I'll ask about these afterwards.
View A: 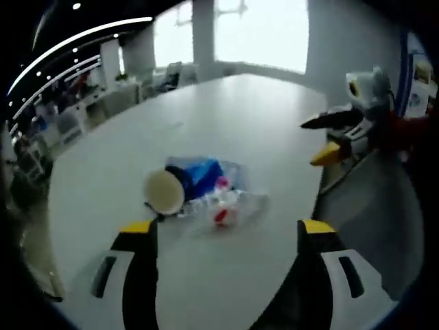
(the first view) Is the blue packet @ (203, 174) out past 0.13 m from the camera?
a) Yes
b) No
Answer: a
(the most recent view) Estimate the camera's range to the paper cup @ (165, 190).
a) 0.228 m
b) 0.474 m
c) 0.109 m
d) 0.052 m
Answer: a
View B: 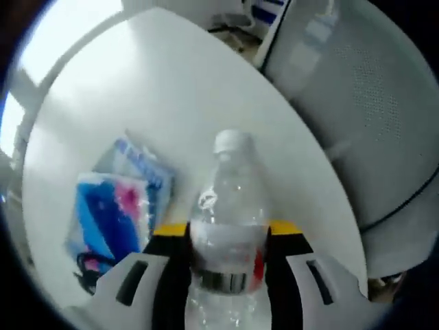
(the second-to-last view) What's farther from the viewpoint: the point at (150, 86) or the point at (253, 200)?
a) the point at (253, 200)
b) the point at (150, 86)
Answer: b
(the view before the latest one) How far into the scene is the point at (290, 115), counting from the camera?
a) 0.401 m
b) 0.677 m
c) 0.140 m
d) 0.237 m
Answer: b
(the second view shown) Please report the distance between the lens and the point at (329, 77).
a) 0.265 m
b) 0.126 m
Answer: b
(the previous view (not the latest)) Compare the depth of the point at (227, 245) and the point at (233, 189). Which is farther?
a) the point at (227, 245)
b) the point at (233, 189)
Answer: b
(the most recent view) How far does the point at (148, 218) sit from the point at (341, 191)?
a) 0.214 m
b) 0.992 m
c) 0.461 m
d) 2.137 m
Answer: a
